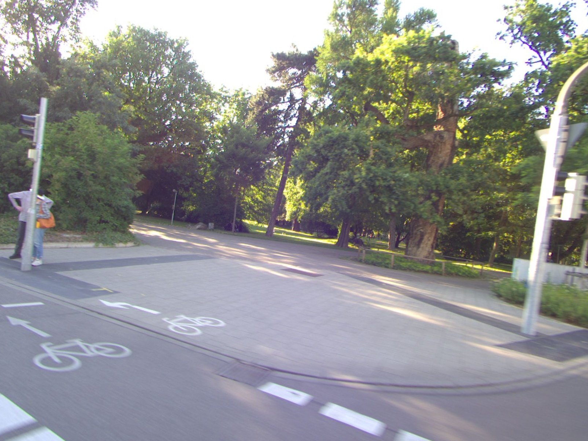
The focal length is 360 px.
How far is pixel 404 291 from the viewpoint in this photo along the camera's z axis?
10.6 meters

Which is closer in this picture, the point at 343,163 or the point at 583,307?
the point at 583,307

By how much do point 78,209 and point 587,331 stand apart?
14986mm

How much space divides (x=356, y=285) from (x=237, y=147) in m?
22.5

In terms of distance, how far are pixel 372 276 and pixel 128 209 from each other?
9734 mm

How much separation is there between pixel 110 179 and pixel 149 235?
7320 millimetres

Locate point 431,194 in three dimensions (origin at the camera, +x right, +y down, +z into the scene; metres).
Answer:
(6.58, -1.16, 17.74)

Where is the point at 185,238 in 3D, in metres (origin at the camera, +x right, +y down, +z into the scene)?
(-6.23, 0.98, 20.52)

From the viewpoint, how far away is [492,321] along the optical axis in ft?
26.9

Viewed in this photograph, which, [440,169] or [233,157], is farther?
[233,157]

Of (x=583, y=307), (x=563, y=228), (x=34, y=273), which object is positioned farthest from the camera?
(x=563, y=228)

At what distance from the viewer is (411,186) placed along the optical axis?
1652 cm

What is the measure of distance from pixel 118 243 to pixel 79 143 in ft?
11.8

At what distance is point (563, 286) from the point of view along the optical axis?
494 inches

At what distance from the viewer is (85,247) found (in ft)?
35.8

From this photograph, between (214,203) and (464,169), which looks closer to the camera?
(464,169)

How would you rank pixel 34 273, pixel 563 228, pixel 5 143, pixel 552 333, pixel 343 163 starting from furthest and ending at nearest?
pixel 563 228, pixel 343 163, pixel 5 143, pixel 552 333, pixel 34 273

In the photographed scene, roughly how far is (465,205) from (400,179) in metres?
4.35

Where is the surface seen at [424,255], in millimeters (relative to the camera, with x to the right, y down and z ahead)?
(7719, 2011, 21845)

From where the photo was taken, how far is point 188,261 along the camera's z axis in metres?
11.2

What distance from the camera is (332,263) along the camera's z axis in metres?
16.6

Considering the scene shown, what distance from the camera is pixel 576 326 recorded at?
9.01 metres

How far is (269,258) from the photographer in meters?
15.1
